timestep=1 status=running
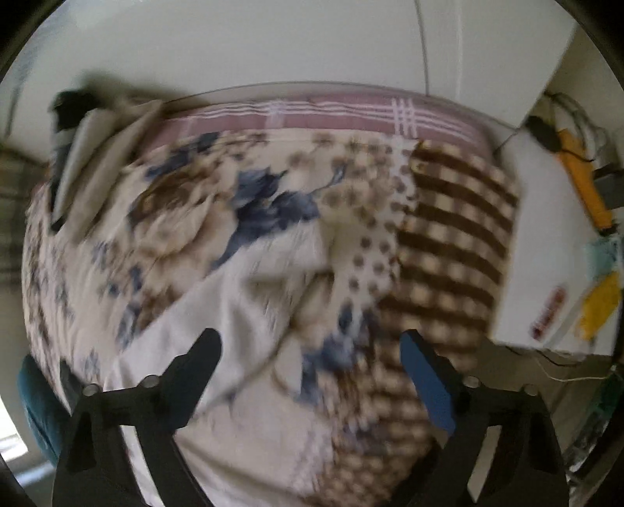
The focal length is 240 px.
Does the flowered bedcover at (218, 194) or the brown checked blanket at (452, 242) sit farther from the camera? the flowered bedcover
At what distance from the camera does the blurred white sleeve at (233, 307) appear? 9.8 inches
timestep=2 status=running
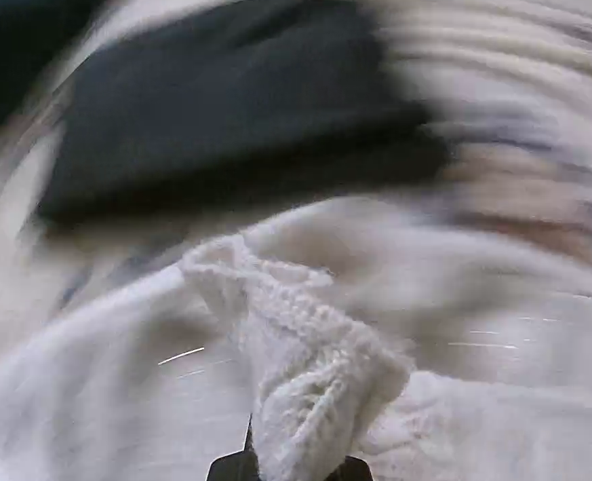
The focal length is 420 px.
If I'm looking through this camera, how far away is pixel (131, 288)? 8.8 inches
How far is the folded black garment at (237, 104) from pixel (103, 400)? 7.9 inches
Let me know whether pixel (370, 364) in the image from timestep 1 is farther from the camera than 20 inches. no
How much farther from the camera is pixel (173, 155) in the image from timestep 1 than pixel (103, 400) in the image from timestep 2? 3.1 inches
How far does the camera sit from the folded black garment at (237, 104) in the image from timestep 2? 10.6 inches
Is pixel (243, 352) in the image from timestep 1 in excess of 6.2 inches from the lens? yes
